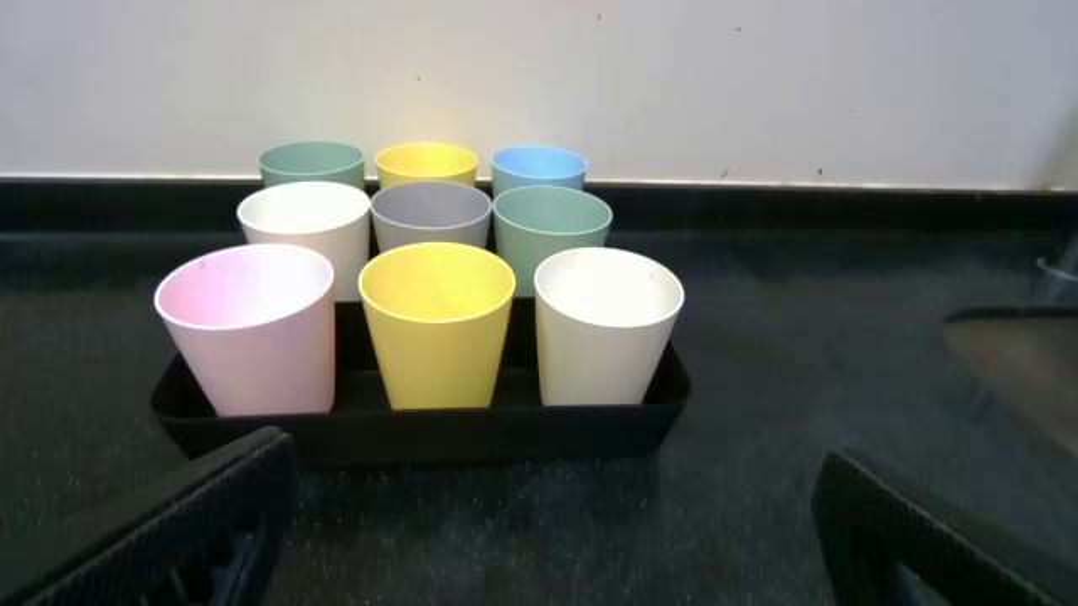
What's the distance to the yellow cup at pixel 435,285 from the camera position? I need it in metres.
Estimated at 0.303m.

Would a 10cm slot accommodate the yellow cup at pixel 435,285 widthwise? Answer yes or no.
Yes

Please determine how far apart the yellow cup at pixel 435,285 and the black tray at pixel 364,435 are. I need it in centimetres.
8.9cm

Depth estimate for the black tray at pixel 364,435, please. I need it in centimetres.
Maybe 26.1cm.

